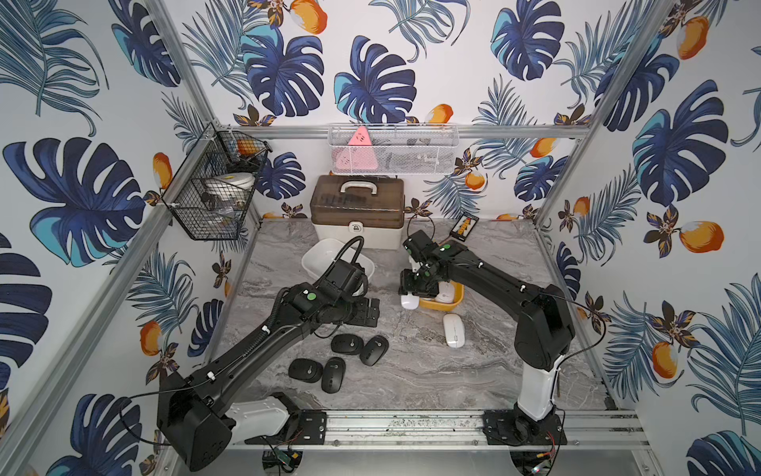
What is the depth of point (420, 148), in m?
1.032
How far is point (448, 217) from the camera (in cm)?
126.5
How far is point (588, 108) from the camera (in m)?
0.904
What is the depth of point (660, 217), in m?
0.711
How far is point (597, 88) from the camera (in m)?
0.865
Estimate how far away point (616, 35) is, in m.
0.764
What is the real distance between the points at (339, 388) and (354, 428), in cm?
10.7
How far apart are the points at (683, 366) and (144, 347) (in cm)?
122.3
